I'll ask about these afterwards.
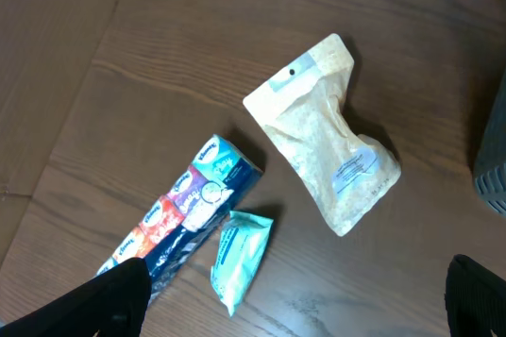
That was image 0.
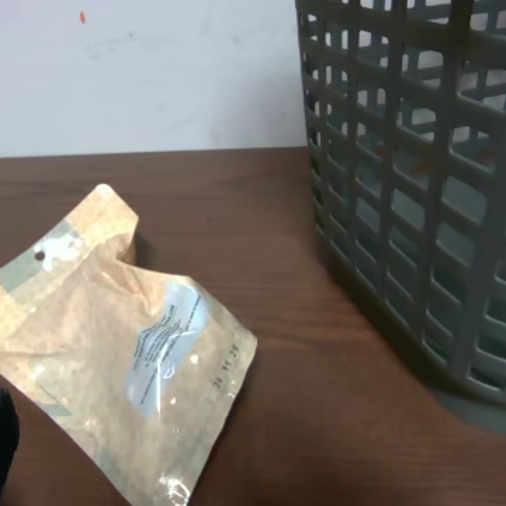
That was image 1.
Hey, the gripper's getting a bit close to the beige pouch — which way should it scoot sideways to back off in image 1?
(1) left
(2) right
(2) right
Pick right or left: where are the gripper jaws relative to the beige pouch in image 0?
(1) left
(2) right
(1) left
